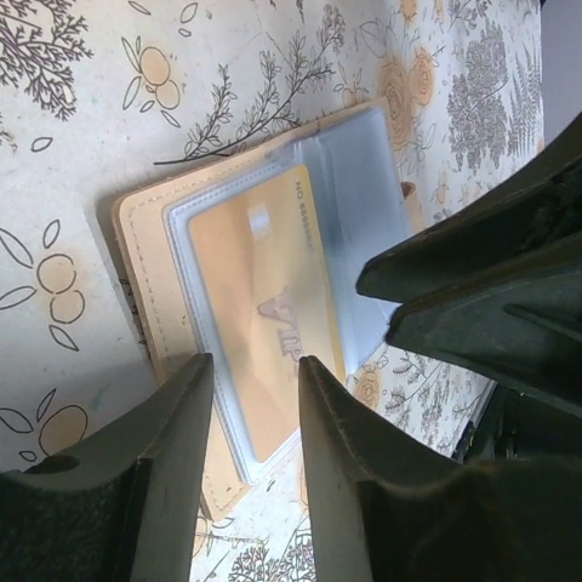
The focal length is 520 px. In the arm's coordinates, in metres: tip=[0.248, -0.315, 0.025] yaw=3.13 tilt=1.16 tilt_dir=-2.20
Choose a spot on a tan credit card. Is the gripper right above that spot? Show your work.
Tan credit card: at (255, 237)
Going straight down, the gripper lands at: (235, 359)
Gap right in the image ≈ 0.012 m
Gap up in the image ≈ 0.037 m
Image right, in the arm's axes = (cos(yaw), sin(yaw)) = (cos(3.13), sin(3.13)) = (-1.000, 0.012)
Image up, in the arm's axes = (-sin(yaw), cos(yaw)) = (-0.012, -1.000)
Move = gap right * image right + gap up * image up = 0.012 * (-1.000, 0.012) + 0.037 * (-0.012, -1.000) = (-0.012, -0.037) m
Goal = tip + move = (0.248, -0.315) + (-0.012, -0.037) = (0.236, -0.352) m
Length of the move = sqrt((-0.012)^2 + (-0.037)^2) = 0.039 m
Lined up (within 0.02 m)? 0.039 >= 0.02, so no
